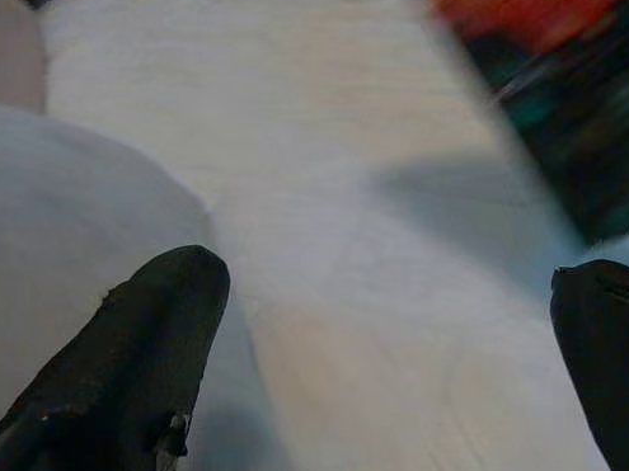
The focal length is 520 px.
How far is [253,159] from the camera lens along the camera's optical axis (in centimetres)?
46.5

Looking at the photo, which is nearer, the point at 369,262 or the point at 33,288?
the point at 33,288

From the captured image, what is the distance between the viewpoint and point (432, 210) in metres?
0.378

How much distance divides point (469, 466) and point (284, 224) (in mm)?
215

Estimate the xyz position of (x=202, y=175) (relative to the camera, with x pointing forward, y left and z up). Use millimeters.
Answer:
(463, 97, 52)

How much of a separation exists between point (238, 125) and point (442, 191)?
221 millimetres

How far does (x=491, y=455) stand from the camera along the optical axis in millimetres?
256

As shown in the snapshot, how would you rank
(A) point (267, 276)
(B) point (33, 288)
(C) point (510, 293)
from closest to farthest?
(B) point (33, 288) < (C) point (510, 293) < (A) point (267, 276)

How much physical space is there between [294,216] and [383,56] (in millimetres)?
242

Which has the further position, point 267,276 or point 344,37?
point 344,37

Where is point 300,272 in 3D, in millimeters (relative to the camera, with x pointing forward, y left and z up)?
(361, 9, -26)

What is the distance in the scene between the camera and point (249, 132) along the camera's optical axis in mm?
497

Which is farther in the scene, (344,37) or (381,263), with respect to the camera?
(344,37)

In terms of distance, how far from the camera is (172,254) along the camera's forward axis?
98 mm

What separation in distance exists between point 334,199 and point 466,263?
0.118m

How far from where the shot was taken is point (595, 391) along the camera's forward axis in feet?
0.273

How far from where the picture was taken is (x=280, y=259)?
37.4 cm

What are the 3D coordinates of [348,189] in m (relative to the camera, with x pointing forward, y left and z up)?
(0.412, -0.027, 0.036)

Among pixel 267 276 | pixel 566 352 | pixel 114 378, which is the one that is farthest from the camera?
pixel 267 276

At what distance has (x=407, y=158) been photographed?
0.424 meters

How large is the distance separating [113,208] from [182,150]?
282 millimetres

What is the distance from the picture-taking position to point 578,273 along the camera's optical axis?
0.091 m

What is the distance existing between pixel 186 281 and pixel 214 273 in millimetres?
14
